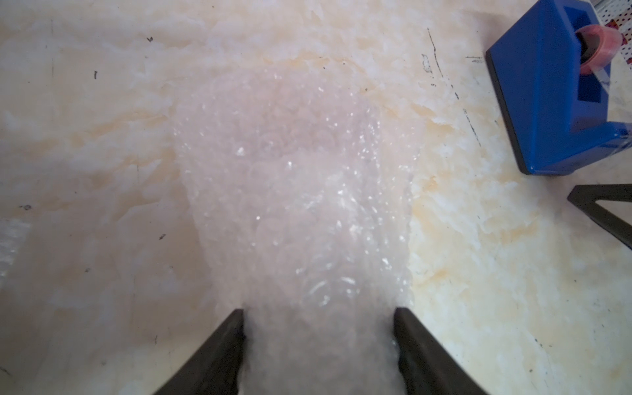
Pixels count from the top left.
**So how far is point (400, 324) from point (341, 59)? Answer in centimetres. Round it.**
About 21 cm, straight-line.

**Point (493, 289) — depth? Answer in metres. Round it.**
Close to 0.19 m.

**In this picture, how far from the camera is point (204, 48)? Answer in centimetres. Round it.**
The camera is 19 cm from point (204, 48).

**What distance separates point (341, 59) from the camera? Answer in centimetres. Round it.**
Point (341, 59) sits about 21 cm away.

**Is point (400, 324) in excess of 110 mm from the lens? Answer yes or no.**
no

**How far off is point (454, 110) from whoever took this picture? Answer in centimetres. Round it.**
Estimated at 23 cm.

